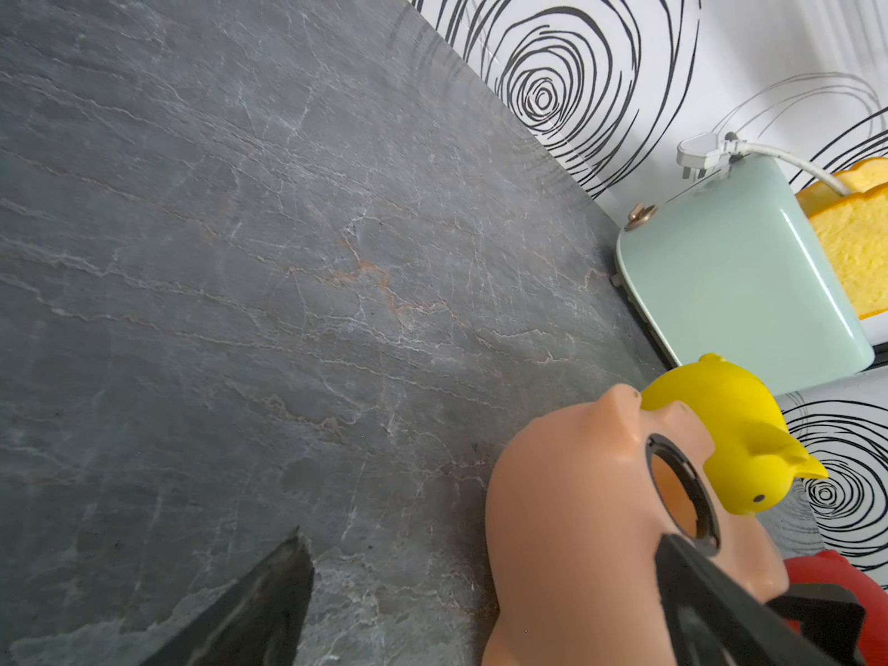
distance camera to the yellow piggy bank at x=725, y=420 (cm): 26.6
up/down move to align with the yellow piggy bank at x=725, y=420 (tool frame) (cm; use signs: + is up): -8.3
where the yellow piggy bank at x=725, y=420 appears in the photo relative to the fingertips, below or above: above
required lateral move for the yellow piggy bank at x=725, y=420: right
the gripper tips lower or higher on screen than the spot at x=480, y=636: higher
